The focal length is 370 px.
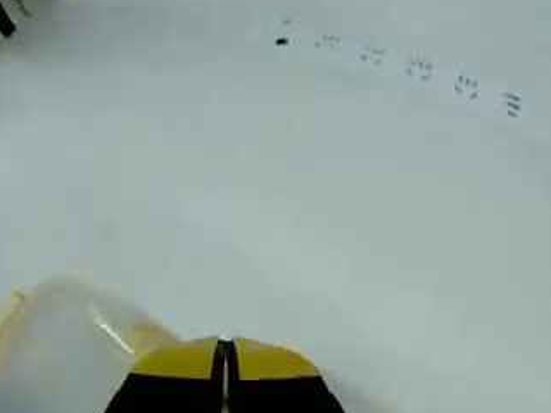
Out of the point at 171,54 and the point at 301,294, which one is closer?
the point at 301,294

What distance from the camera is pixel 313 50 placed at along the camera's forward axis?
30.5cm

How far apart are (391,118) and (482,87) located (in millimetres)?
97

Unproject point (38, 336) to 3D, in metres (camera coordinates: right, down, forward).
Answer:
(-0.156, 0.093, 0.200)

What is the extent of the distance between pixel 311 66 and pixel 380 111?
7.6 centimetres

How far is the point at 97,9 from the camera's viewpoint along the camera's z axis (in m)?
0.430

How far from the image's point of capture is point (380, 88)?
0.273 m

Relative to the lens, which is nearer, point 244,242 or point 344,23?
point 244,242

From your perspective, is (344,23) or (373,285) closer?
(373,285)

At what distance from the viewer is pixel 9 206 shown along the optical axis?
26.1 centimetres

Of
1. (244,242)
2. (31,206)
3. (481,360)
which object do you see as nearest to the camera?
(481,360)

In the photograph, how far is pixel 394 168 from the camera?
0.774ft

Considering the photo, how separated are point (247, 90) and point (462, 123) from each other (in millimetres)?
174

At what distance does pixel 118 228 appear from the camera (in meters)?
0.237

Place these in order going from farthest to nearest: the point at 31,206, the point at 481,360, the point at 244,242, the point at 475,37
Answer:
the point at 475,37 → the point at 31,206 → the point at 244,242 → the point at 481,360

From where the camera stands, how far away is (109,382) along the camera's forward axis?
0.184 metres

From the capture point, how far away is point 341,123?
26.0 centimetres

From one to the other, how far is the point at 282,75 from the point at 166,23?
17.9cm

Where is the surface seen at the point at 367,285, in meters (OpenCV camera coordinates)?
(0.053, 0.045, 0.201)

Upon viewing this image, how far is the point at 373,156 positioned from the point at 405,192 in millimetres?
34

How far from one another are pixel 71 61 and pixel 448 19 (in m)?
0.429

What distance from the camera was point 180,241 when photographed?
0.228 meters

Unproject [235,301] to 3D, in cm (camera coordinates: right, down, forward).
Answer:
(-2.2, 5.5, 20.5)
